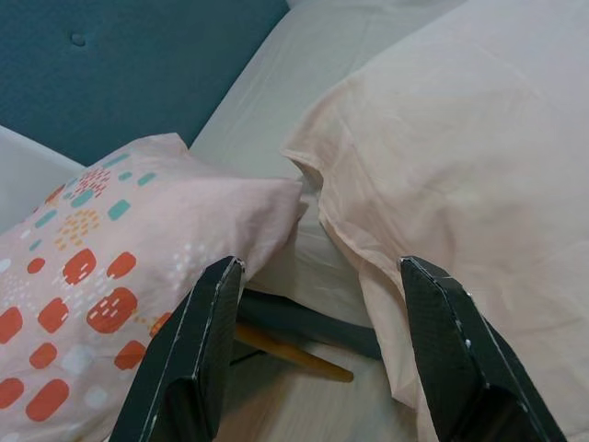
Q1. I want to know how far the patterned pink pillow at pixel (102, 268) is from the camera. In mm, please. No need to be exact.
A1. 364 millimetres

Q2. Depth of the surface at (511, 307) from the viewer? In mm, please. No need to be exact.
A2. 212 millimetres

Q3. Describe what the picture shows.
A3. Two dark gripper fingers reach toward a pink patterned pillow and a plain peach-coloured piece of fabric on a pale surface, with a blue-green padded panel behind.

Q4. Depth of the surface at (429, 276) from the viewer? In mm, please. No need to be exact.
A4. 94 millimetres

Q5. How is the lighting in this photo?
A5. Dim and soft.

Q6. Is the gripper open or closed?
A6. The gripper is open.

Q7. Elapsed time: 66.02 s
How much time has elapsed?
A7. The elapsed time is 66.02 s.

